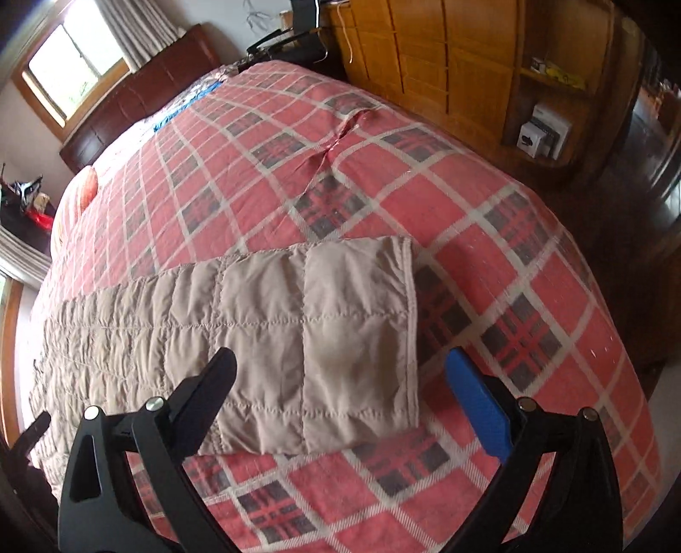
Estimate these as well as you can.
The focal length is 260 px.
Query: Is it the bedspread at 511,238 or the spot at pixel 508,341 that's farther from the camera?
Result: bedspread at 511,238
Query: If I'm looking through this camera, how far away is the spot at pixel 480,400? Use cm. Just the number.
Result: 7.4
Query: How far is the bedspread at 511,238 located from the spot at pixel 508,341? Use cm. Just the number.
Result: 7.0
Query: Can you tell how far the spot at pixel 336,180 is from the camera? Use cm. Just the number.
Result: 20.0
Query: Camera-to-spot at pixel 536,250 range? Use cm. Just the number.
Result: 14.1
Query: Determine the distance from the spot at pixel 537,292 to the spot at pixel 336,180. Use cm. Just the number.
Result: 16.9
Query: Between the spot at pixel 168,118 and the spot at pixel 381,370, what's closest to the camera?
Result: spot at pixel 381,370
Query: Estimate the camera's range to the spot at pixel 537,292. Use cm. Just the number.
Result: 13.2
